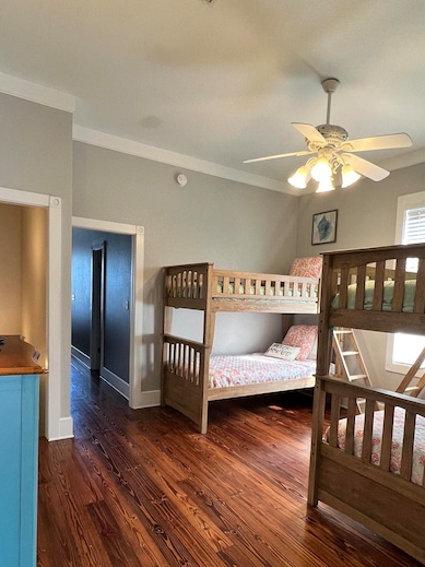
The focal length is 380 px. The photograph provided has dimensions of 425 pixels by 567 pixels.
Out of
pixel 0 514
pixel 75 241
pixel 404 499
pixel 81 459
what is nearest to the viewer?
pixel 0 514

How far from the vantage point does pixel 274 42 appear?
2.41 m

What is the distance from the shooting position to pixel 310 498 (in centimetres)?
215

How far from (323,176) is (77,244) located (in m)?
5.03

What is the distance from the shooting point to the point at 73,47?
8.67ft

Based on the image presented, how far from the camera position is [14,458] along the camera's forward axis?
116cm

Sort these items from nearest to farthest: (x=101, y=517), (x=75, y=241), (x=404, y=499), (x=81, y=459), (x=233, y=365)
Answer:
(x=404, y=499)
(x=101, y=517)
(x=81, y=459)
(x=233, y=365)
(x=75, y=241)

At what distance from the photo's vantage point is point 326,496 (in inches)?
82.1

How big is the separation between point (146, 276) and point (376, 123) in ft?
8.68

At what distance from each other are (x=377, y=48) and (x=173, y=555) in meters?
3.06

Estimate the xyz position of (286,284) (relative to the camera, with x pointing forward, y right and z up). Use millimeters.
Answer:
(4112, 826, -39)

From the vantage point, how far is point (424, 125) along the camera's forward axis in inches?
132

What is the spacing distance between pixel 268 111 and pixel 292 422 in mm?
2925

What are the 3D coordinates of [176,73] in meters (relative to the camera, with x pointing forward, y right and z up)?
(2.82, -0.24, 1.43)

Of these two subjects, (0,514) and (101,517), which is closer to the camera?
(0,514)

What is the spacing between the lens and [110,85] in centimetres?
305

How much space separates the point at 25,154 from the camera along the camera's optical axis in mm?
3133

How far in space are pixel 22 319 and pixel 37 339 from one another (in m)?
1.10

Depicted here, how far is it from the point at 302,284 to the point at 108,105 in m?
2.53

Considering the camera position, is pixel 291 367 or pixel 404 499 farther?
pixel 291 367

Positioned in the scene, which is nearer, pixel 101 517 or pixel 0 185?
pixel 101 517

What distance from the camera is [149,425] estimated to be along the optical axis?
139 inches

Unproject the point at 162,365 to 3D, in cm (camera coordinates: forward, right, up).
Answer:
(422, -56, -96)
